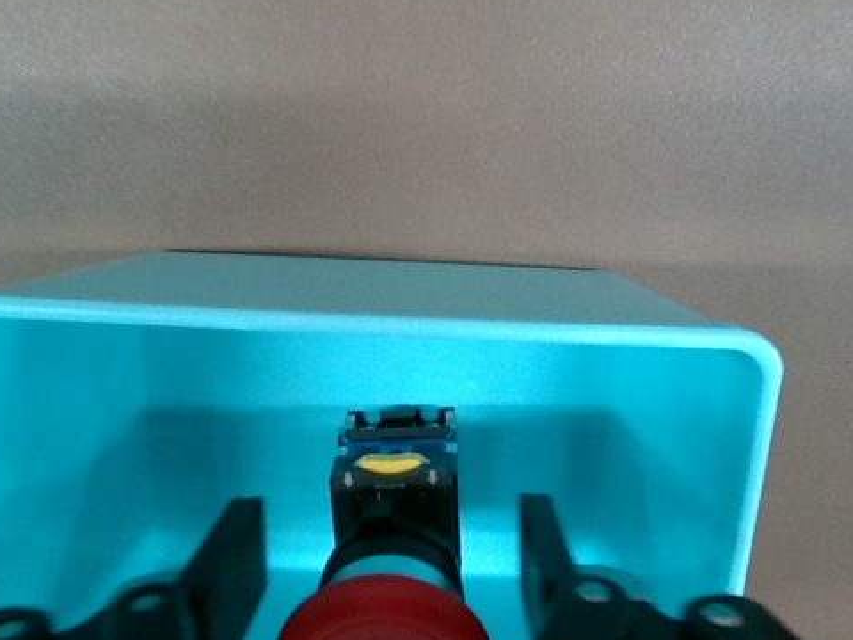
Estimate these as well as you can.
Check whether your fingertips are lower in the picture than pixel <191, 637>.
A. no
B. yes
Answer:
A
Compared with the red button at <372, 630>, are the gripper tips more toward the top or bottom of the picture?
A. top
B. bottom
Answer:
A
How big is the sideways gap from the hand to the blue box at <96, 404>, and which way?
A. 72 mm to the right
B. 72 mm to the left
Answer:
B
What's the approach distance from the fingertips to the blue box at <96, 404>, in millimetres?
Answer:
5 mm
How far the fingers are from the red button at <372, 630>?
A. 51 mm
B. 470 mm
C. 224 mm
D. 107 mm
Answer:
A
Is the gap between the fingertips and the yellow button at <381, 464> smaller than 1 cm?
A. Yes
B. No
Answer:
B
